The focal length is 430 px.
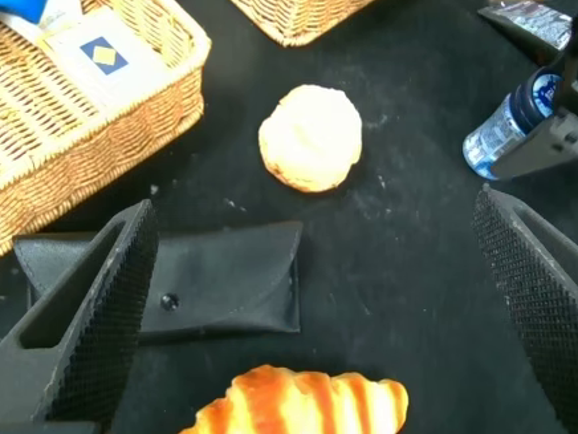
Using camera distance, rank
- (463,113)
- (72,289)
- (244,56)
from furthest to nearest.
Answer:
1. (463,113)
2. (244,56)
3. (72,289)

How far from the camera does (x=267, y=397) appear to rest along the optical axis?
22.9cm

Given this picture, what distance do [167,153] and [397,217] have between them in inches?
7.21

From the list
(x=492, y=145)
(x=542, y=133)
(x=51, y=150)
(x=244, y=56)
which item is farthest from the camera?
(x=244, y=56)

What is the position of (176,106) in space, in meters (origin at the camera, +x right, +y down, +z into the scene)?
(-0.080, -0.078, 0.304)

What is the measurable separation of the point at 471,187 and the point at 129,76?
0.288 meters

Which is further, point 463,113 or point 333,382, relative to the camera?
point 463,113

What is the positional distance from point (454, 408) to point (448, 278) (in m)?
0.092

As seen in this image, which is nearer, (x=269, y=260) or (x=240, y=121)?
(x=269, y=260)

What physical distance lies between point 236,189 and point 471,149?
0.671 feet

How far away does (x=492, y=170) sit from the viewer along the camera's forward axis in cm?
33.5

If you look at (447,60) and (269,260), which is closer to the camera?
(269,260)

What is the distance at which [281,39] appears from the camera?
384mm

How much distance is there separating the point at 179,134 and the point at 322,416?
8.77 inches

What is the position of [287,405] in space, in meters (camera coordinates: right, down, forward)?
(-0.001, 0.100, 0.226)

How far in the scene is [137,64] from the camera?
318mm

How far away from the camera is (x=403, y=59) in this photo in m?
0.414

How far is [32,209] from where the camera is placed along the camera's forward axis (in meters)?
0.256

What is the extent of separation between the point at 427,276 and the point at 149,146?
8.93 inches

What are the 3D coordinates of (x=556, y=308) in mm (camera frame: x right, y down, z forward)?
(56, 19, 89)

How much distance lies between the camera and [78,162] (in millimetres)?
258

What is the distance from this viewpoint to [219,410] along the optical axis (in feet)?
0.758

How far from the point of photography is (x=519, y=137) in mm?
324
